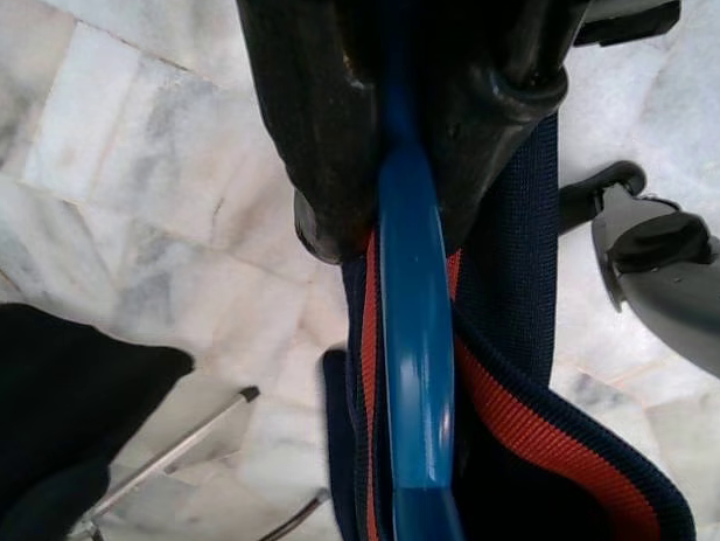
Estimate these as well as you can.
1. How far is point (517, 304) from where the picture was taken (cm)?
10.3 cm
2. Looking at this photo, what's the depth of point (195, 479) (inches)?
42.3 in
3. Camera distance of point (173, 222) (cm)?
86.4 cm
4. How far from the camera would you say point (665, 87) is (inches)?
27.2 in
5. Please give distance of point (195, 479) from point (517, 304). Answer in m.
1.164 m
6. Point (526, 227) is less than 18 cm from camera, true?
yes
